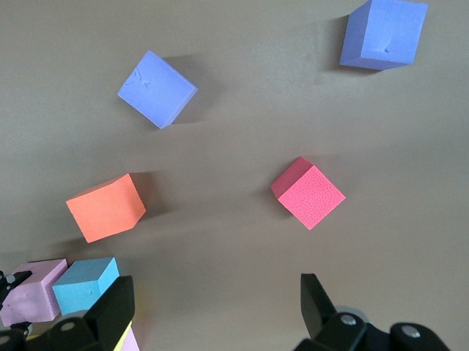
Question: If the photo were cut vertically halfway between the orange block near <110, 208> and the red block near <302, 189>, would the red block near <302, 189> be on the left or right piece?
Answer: right

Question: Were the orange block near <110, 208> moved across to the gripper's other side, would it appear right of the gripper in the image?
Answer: yes

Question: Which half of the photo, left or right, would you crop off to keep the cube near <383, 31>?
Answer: left

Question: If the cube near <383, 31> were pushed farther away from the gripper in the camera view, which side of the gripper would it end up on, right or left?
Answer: right

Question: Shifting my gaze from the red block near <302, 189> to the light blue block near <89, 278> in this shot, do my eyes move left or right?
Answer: left

